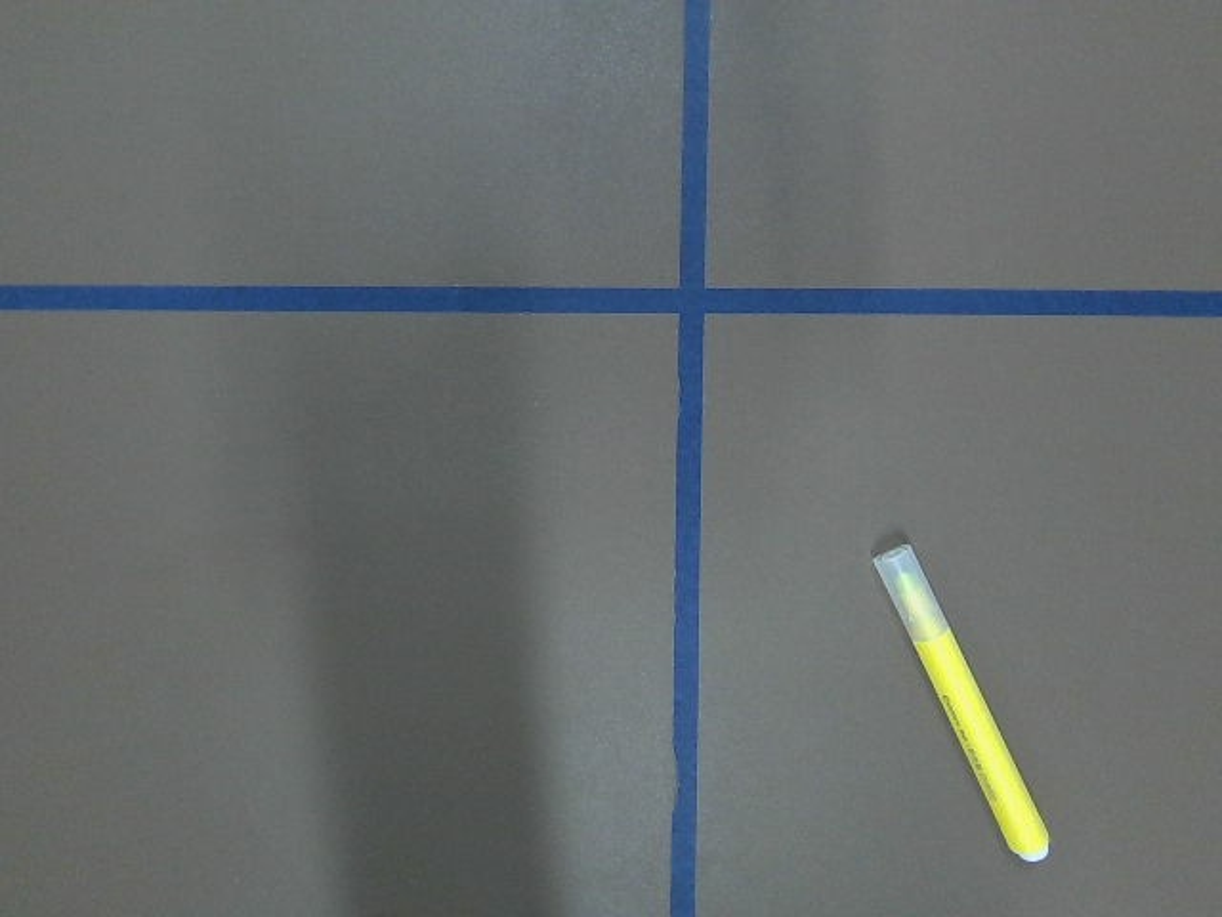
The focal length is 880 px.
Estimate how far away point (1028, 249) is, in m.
0.347
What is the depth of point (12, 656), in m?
0.364
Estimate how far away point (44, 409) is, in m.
0.359
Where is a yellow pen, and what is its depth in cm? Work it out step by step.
Location: (999, 778)
Edge pixels: (891, 551), (1038, 860)
Apparent span = √((1038 - 891)² + (860 - 551)²) = 342 px
True span ≈ 13.7 cm
Distance = focal length · true span / apparent span = 880 · 13.7 / 342 = 35.3 cm
